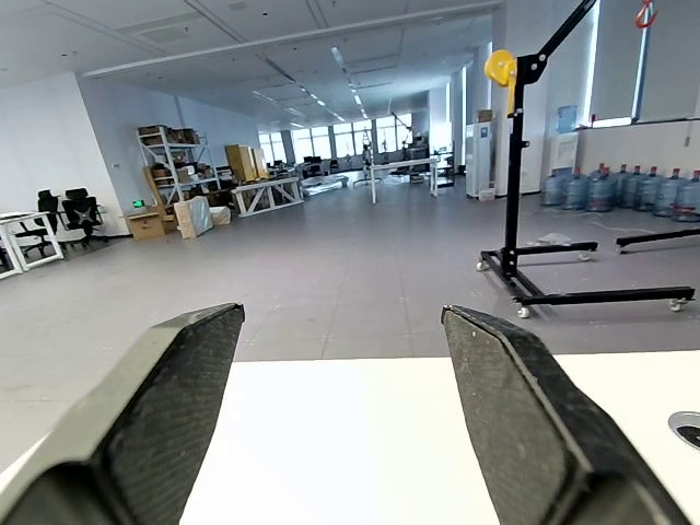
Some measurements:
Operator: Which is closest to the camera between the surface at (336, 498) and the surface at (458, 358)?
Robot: surface at (458, 358)
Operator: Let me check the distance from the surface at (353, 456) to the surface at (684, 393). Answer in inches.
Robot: 14.0
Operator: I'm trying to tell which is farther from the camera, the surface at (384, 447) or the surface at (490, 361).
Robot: surface at (384, 447)
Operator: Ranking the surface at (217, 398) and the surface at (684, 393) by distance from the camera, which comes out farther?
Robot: surface at (684, 393)
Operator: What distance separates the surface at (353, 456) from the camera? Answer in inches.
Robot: 13.3
